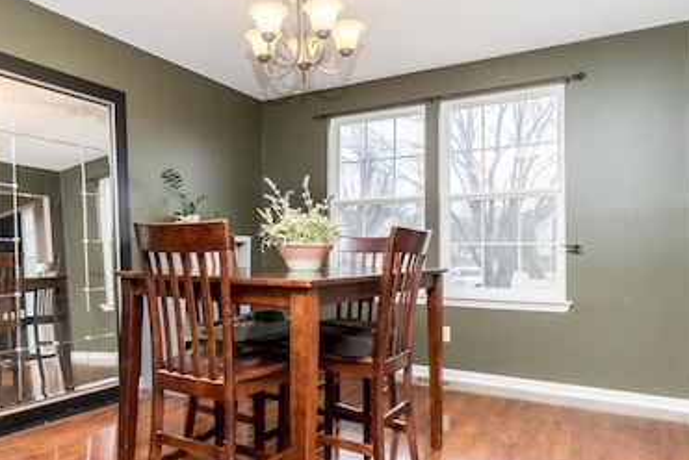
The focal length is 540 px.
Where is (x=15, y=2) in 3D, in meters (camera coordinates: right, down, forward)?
(-1.89, -1.30, 2.95)

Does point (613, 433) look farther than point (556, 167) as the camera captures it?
No

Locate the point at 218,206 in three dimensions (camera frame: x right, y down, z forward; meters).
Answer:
(-1.10, -0.20, 4.57)

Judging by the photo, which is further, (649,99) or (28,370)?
(649,99)

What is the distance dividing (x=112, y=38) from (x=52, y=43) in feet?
1.59

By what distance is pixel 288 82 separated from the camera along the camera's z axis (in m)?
4.74

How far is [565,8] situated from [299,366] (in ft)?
9.54

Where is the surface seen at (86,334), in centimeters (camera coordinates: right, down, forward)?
(-164, 67, 324)

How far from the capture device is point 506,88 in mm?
4165

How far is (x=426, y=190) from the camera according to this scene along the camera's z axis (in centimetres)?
441

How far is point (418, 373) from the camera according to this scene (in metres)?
4.30

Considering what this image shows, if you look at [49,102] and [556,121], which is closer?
[49,102]

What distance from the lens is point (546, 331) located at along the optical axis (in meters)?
3.96

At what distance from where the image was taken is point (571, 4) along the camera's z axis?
11.3 feet

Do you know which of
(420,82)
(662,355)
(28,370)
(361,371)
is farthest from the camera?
(420,82)

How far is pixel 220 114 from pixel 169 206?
1.04 meters

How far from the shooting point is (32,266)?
9.61ft

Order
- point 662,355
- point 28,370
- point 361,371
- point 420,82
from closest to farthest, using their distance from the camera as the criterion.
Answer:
point 361,371 < point 28,370 < point 662,355 < point 420,82

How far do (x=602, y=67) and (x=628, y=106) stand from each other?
32 centimetres

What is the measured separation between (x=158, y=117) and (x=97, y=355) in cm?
179

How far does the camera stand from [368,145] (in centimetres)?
473

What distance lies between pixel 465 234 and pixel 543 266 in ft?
1.95

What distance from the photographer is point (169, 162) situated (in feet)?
13.3
